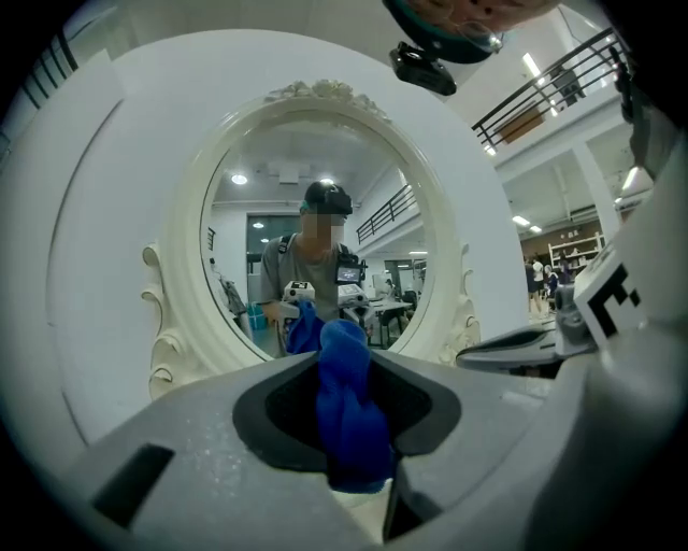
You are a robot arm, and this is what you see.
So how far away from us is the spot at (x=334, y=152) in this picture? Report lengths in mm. around 4483 mm
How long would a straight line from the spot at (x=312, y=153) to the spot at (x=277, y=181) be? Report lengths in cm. around 160.7 cm
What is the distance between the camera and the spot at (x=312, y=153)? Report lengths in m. around 4.452 m
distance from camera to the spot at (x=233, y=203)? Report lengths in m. around 5.188 m
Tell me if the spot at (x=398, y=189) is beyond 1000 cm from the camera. nope
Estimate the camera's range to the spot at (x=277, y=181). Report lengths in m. around 5.121 m
